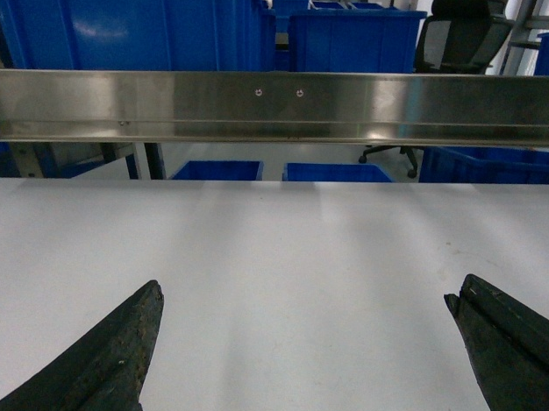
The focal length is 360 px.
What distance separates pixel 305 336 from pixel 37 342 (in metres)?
0.24

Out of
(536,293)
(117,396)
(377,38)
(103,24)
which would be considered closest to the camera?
(117,396)

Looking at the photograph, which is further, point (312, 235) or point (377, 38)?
point (377, 38)

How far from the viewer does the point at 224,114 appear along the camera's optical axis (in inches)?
19.84

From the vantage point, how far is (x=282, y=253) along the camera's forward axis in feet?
1.42

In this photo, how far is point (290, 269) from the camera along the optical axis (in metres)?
0.41

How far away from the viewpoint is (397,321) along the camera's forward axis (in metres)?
0.34

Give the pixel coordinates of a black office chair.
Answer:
(462, 34)

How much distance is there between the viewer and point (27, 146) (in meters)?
0.68

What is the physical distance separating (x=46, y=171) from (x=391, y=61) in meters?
0.88

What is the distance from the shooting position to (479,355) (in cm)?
8.9

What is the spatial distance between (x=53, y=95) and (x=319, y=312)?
1.505 ft

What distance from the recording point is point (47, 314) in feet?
1.15

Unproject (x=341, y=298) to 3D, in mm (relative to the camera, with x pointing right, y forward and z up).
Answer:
(70, 367, -97)

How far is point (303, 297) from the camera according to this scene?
14.50 inches

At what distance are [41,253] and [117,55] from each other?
27.6 cm

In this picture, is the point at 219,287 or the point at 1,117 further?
the point at 1,117

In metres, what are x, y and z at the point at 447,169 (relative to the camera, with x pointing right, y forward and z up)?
(0.481, 0.976, 0.100)
